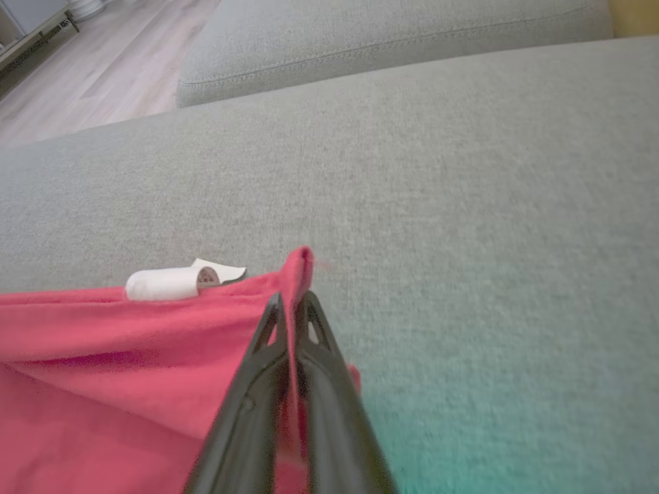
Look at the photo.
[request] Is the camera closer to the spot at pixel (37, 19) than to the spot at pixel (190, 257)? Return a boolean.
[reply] false
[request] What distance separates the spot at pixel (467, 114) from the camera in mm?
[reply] 215
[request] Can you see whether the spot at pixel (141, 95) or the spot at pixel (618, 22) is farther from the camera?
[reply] spot at pixel (141, 95)
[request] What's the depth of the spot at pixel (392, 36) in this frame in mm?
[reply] 408
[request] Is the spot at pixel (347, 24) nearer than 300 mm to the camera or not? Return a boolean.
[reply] false
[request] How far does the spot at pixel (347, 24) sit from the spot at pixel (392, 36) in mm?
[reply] 58
